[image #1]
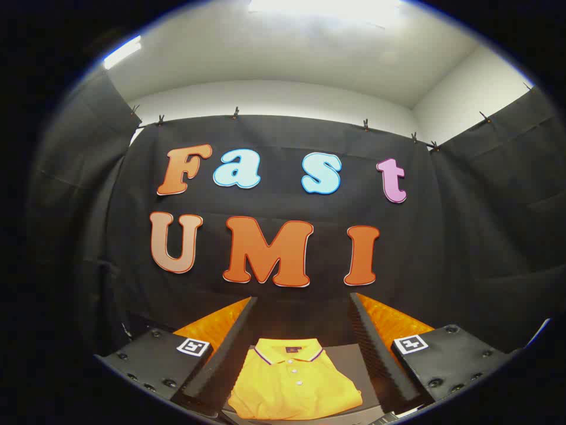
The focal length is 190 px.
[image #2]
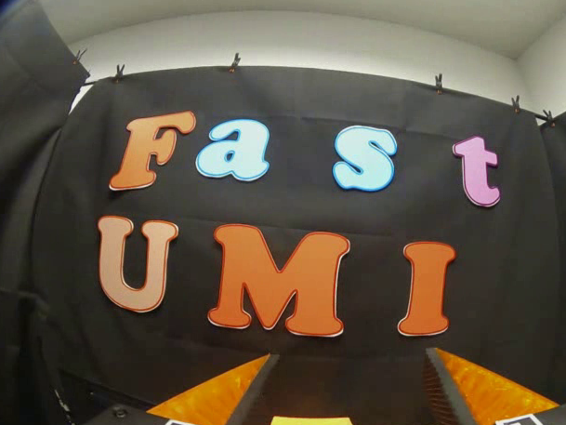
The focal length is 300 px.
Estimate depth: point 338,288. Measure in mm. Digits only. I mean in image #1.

750

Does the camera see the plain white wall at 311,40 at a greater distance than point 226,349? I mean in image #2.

Yes

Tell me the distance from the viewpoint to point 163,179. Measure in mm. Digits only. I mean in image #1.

934

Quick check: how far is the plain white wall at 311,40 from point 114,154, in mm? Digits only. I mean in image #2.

1197

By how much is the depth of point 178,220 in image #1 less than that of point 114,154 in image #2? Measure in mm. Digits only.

179

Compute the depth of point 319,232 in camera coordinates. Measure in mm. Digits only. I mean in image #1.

829

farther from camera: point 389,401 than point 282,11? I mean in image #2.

No

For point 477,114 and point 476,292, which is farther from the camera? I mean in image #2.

point 477,114

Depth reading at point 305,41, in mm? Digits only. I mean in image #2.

1395

